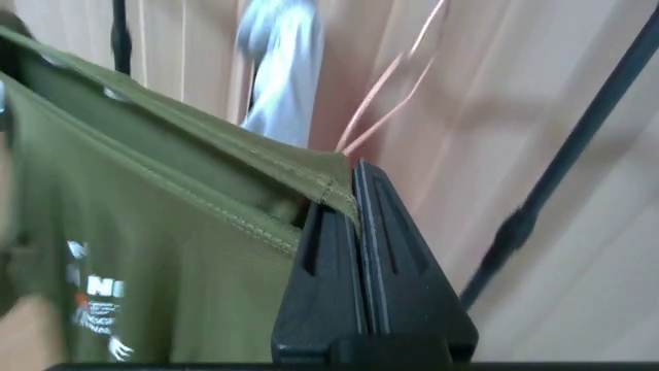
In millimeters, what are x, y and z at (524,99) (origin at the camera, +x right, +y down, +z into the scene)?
(285, -128, 483)

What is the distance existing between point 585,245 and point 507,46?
0.342 meters

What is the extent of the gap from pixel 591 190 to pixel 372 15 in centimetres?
42.8

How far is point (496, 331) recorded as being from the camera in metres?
0.667

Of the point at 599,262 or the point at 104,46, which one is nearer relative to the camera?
the point at 599,262

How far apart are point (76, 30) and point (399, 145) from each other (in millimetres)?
780

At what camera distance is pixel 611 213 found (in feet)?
1.643

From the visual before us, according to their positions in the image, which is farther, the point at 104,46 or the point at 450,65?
the point at 104,46

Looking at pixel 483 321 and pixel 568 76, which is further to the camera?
pixel 483 321

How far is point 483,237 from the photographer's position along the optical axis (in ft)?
1.961

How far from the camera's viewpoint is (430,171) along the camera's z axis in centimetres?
59.7

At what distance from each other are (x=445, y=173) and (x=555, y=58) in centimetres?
23.0

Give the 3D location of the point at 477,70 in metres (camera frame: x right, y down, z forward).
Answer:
(0.220, -0.173, 0.493)

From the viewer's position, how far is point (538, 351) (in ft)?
2.120

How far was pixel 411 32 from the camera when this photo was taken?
50.7 centimetres

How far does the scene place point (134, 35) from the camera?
69.9 centimetres

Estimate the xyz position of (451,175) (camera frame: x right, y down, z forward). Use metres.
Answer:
(0.214, -0.019, 0.581)

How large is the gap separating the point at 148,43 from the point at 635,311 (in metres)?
1.024

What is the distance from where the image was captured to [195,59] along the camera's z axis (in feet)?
2.181

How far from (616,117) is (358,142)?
0.387m

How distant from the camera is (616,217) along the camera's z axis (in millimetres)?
500
